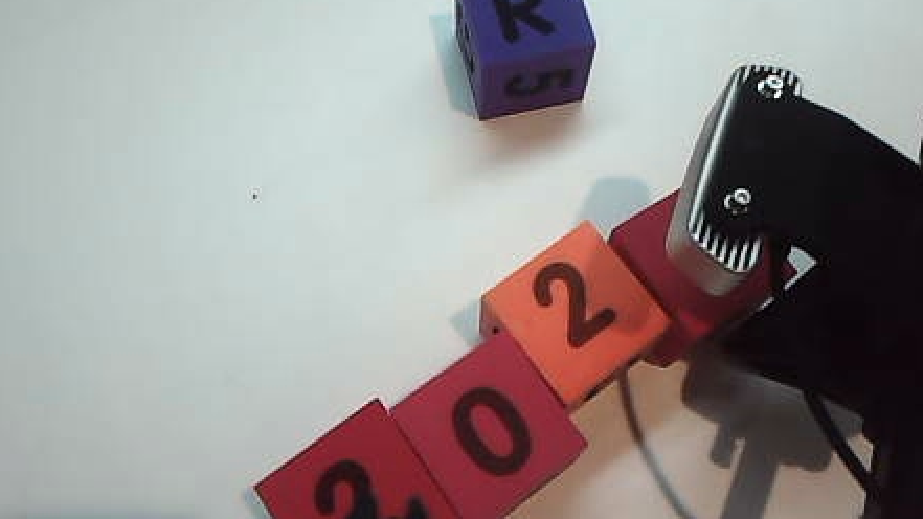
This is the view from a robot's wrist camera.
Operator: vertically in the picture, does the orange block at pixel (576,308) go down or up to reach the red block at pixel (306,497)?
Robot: down
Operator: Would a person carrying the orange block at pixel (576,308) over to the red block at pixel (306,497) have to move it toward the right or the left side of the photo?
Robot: left
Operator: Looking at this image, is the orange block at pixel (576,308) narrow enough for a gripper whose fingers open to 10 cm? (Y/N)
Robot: Y
